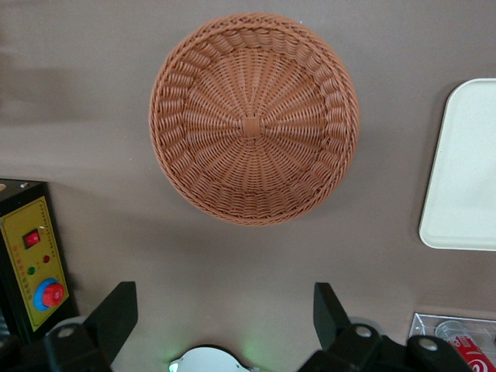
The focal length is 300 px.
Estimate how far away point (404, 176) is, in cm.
47.1
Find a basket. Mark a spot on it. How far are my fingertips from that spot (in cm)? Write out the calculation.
Where the fingertips would meet: pixel (227, 286), depth ≈ 16.3 cm
Basket: pixel (253, 108), depth ≈ 44.8 cm
Ahead = object depth - fingertip depth = 44.8 - 16.3 = 28.5 cm
Right of the fingertips ≈ 1.8 cm
Down from the fingertips ≈ -17.5 cm
Distance = sqrt(ahead^2 + right^2 + down^2) = sqrt(28.5^2 + 1.8^2 + (-17.5)^2) = 33.5 cm
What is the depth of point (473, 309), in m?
0.544
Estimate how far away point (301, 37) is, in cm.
36.3
